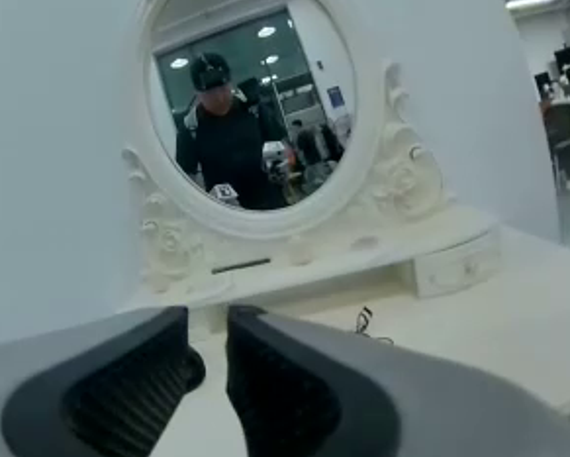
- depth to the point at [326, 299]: 24.6 in
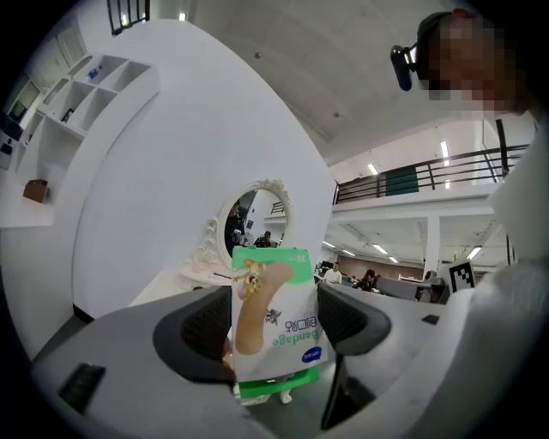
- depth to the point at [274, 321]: 3.8 in
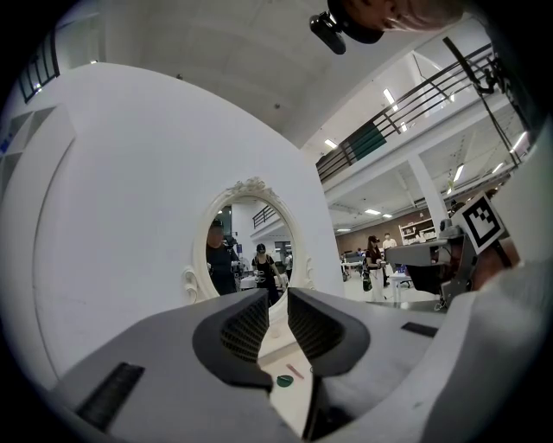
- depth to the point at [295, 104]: 138.3 in
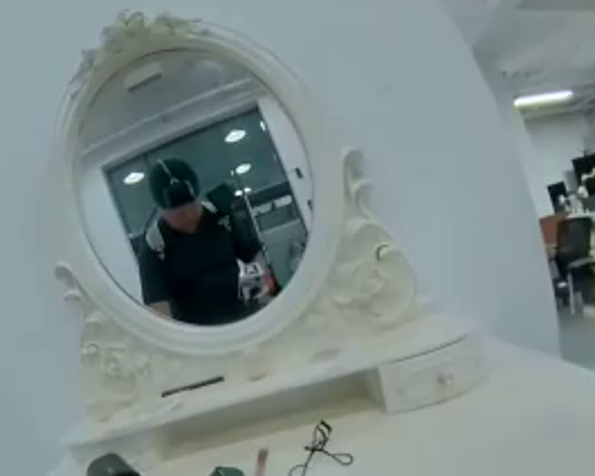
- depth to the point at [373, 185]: 25.8 in
